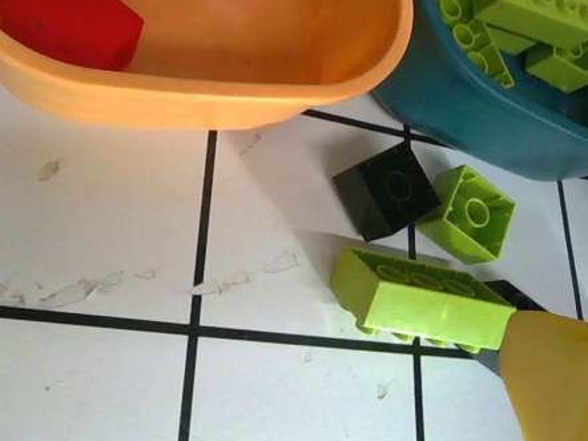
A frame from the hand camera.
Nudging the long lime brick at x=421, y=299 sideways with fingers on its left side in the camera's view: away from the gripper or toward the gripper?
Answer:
away from the gripper
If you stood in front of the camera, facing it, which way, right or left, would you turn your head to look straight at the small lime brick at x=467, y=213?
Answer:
left
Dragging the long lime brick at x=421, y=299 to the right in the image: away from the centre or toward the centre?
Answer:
away from the centre
